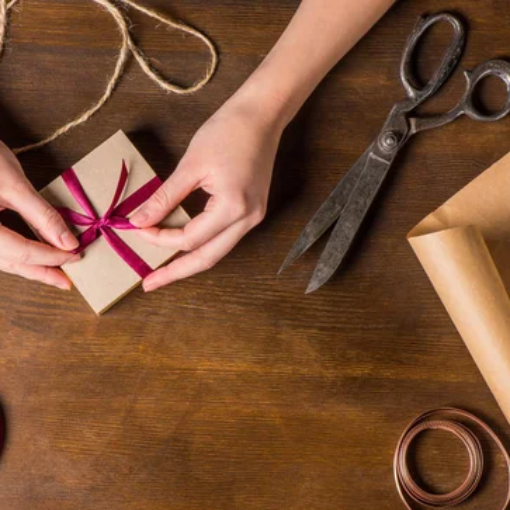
In this image, the depth of the magenta ribbon @ (x=108, y=217) is roughly 75.8 centimetres.
The estimated depth of the metal scissors @ (x=391, y=142) from the camera is 77.3 centimetres.
The camera sees the small gift box @ (x=108, y=221) at a depth of 75.6 centimetres.
